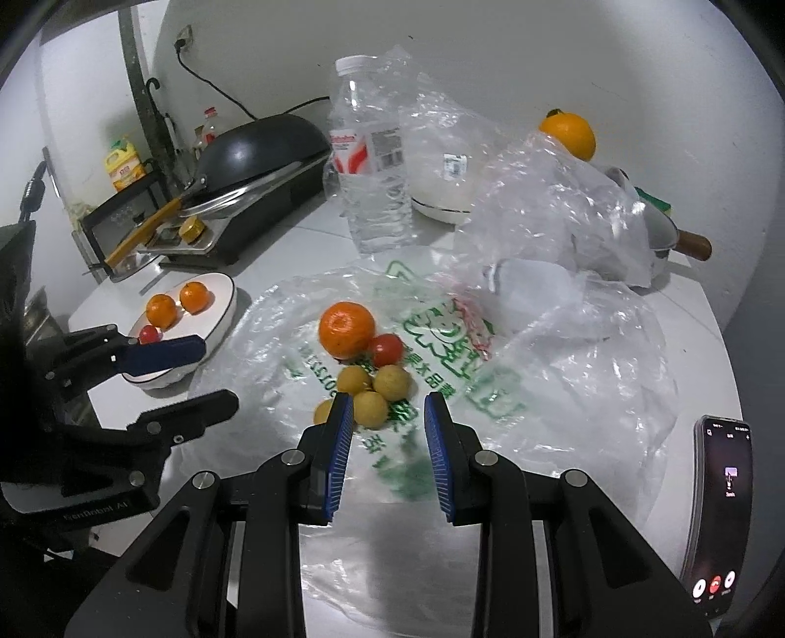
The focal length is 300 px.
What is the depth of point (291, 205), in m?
0.500
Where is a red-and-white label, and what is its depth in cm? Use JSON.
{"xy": [350, 153], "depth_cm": 24.6}
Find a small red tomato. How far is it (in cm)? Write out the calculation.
Pixel: (387, 350)
Endpoints: (369, 353), (404, 346)
Apparent size = sqrt((404 - 369)^2 + (353 - 346)^2) = 36 px
True size: about 2.7 cm
Depth = focal length * true size / apparent size = 300 * 2.7 / 36 = 22.5 cm
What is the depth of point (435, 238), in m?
0.360
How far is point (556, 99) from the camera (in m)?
0.362
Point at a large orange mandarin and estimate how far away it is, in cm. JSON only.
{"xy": [346, 329], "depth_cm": 22.1}
